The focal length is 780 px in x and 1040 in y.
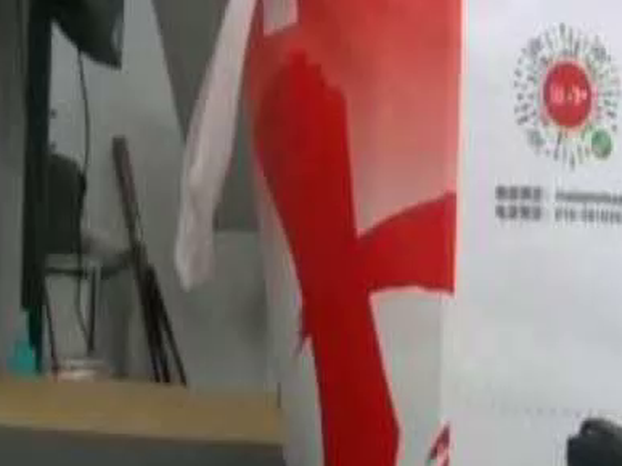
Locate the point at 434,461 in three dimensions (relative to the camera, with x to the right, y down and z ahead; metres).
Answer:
(0.050, 0.071, 0.322)

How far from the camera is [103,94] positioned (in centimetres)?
292.7

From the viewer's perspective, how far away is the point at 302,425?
40.3 centimetres

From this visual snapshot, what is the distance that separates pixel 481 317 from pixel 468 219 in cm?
3.0

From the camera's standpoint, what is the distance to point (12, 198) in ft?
4.664

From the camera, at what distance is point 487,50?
13.02 inches

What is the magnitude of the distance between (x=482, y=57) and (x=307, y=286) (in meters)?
0.111

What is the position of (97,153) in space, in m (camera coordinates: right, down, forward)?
(-0.818, -0.229, 2.946)

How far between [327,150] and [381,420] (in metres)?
0.094

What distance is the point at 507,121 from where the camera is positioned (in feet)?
1.080

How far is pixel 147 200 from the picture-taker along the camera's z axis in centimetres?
299.0

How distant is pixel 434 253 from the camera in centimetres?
32.6

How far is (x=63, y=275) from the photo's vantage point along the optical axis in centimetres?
195.2

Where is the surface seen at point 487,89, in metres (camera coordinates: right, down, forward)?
(0.068, -0.041, 0.329)

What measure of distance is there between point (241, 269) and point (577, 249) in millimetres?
3024

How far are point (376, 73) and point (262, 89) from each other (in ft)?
0.253

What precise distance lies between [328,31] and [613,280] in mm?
142

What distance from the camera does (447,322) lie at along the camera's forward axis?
1.057 ft
